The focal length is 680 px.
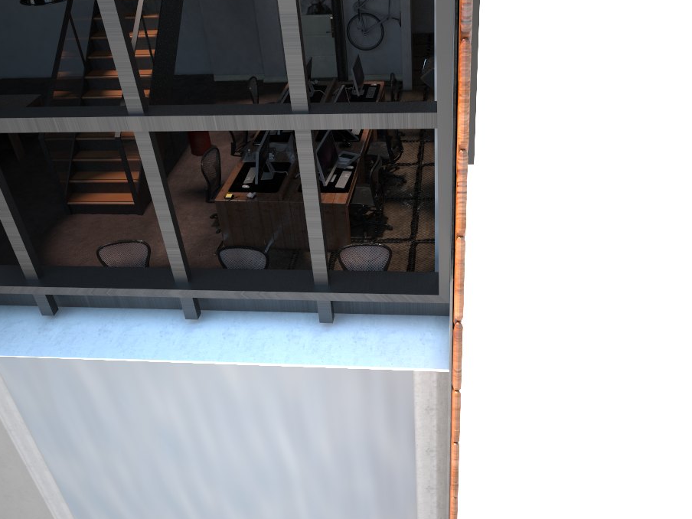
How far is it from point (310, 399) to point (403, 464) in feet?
2.41

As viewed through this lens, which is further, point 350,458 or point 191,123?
point 350,458

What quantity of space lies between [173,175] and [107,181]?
120 centimetres

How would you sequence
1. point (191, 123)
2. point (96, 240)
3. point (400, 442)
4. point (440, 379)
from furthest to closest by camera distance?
point (96, 240)
point (400, 442)
point (440, 379)
point (191, 123)

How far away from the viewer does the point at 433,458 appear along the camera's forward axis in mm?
4015

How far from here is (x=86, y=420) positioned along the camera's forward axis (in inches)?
166

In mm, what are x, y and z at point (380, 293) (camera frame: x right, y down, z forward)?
(142, 141, 2823)

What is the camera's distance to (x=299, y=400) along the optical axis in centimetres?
386

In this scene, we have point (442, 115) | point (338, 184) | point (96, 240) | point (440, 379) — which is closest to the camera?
point (442, 115)

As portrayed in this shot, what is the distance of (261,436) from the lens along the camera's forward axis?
409cm

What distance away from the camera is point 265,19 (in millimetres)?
13484

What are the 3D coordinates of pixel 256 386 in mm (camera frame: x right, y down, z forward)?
(-504, 715, 3841)

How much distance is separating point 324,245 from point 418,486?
6.85 ft

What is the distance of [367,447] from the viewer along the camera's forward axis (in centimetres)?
403

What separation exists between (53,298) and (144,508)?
2.13 metres

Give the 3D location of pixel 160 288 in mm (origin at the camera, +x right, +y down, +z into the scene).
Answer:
(-804, 127, 2966)

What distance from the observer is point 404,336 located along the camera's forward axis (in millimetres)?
2958

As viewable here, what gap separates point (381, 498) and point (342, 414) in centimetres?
79

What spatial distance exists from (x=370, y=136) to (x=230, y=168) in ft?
7.72

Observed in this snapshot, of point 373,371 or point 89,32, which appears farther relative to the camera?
point 89,32

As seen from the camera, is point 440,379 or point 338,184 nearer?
point 440,379

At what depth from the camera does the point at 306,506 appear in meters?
4.46

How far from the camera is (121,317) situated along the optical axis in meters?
3.22
